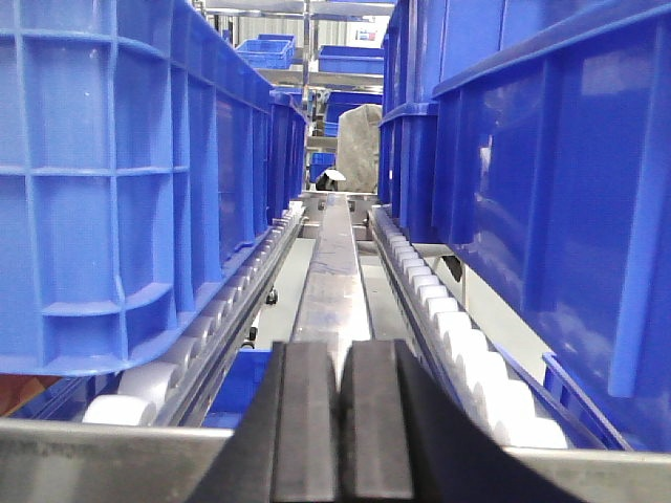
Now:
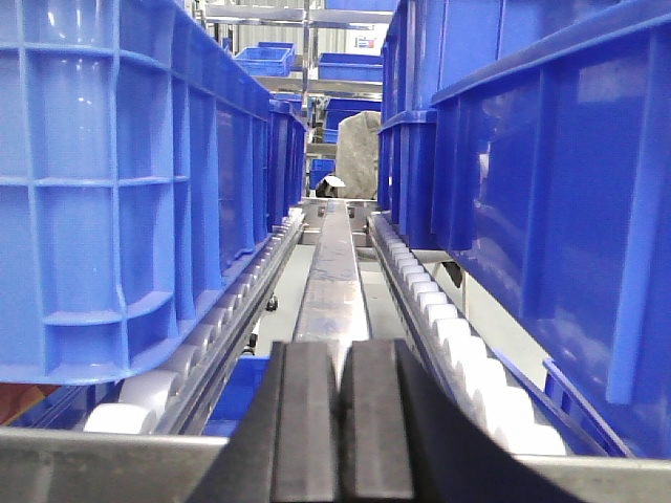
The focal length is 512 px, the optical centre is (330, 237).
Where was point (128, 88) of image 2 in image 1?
[127, 77]
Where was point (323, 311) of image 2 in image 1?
[323, 304]
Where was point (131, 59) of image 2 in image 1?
[130, 47]
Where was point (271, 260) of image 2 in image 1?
[270, 253]
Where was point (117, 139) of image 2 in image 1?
[116, 129]
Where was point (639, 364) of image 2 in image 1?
[640, 358]
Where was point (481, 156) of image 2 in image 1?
[483, 150]
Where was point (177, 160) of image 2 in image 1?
[177, 151]
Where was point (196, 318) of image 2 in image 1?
[196, 309]
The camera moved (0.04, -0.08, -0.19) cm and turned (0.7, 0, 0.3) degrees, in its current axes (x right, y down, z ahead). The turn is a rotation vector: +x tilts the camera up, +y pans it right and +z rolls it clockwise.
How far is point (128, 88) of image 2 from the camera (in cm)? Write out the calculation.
Match in image 1: (127, 77)
Lens distortion: small
Corrected for the turn = (127, 77) rotated by (-0.7, 0, -0.3) degrees = (127, 85)
Disparity in y = 85 − 88 = -3 px, too small to triangulate
Depth ≈ 21.2 cm
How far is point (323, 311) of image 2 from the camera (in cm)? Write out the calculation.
Match in image 1: (323, 304)
Lens distortion: small
Corrected for the turn = (323, 304) rotated by (-0.7, 0, -0.3) degrees = (323, 310)
Disparity in y = 310 − 311 = -1 px, too small to triangulate
Depth ≈ 35.2 cm
